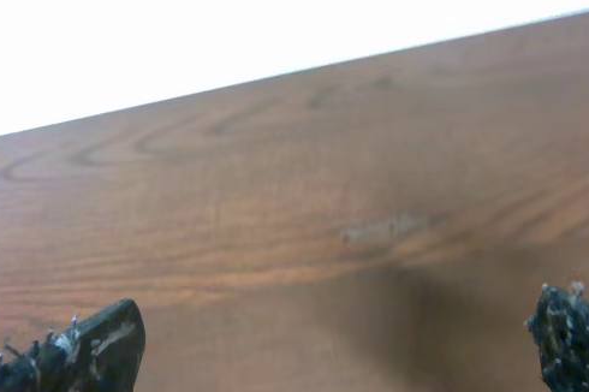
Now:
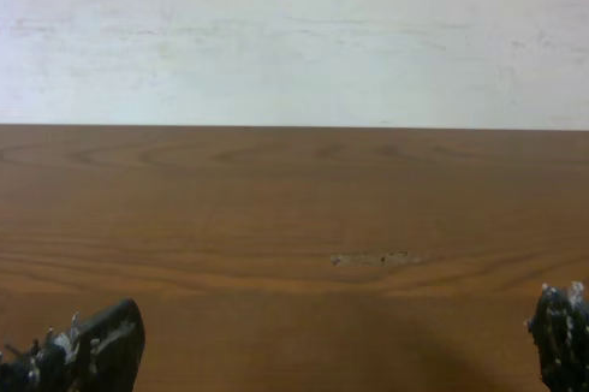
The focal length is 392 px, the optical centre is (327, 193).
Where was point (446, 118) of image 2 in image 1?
[443, 28]
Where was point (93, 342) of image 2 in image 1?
on the gripper
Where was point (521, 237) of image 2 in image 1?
[530, 172]
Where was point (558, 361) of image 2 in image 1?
on the gripper
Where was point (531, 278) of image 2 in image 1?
[542, 221]
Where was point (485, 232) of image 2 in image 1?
[492, 173]
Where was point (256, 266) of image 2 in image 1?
[272, 256]
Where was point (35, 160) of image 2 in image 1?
[41, 173]
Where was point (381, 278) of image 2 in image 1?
[392, 248]
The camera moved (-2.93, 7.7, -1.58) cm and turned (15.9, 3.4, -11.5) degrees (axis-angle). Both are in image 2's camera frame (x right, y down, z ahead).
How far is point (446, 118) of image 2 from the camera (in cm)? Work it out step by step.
Same point in image 1: (443, 28)
Lens distortion: small
Corrected for the turn = (443, 28) rotated by (-15.9, -3.4, 11.5) degrees = (429, 168)
Shift in y = 168 - 118 = 50 px
Pixels from centre = 168 - 193 = -25 px
Depth = (focal length * move down - pixels from centre * move ahead) / shift = (392 * 7.7 - (-25) * (-1.58)) / 50 = (3018.4 - 39.5) / 50 = 2978.9 / 50 = 59.6 cm
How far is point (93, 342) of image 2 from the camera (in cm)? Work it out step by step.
Same point in image 1: it moves with the camera, so can't triangulate
Estimated depth: about 7.7 cm
